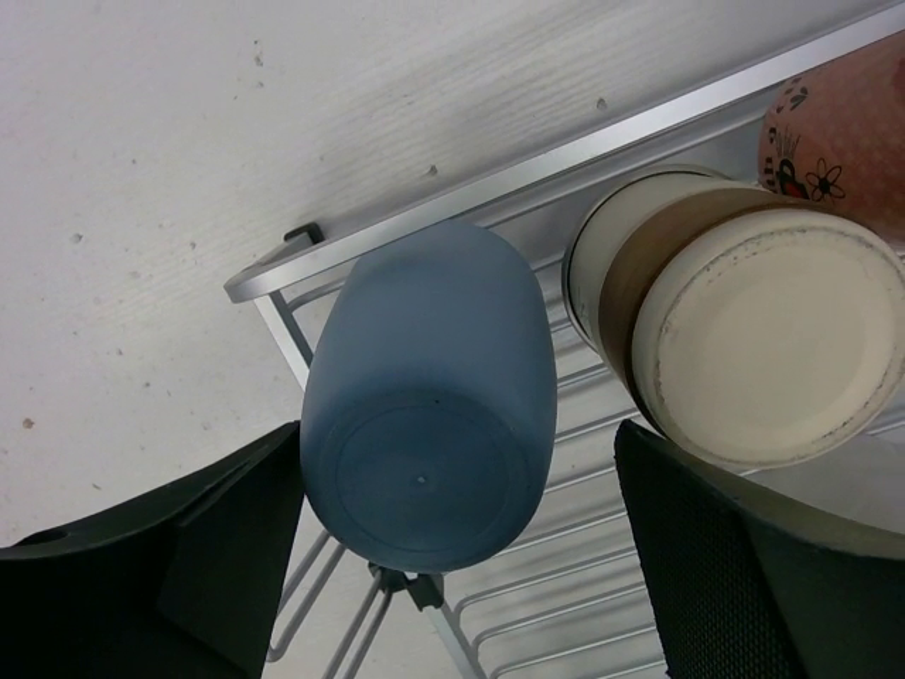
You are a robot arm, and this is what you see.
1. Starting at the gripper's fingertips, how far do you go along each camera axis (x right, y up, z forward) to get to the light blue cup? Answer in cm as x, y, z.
(-0.6, 0.5, -3.7)
